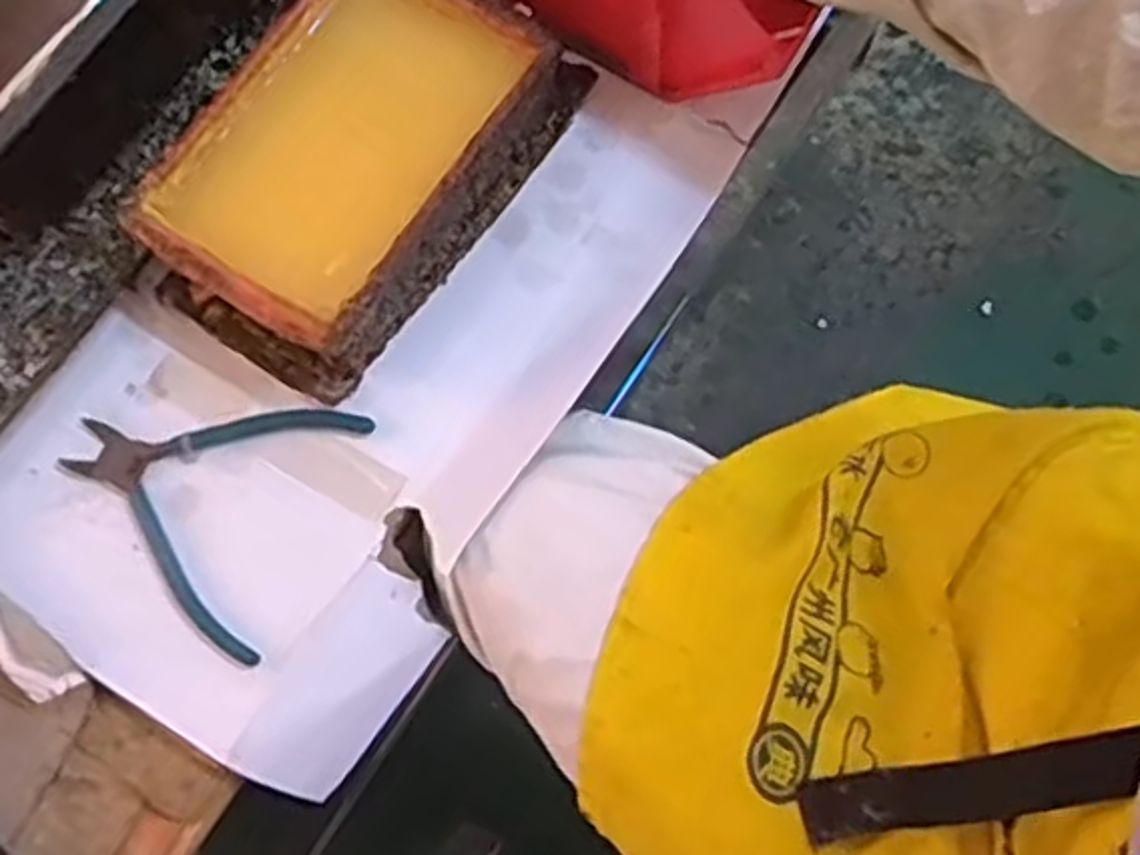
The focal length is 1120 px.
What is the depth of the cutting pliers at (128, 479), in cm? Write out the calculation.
Edges: (81, 423), (374, 423)
True size across the view ≈ 14.6 cm
Apparent size = 374 - 81 = 293 px
Distance from the camera = focal length × true size / apparent size = 1120 × 14.6 / 293 = 55.8 cm
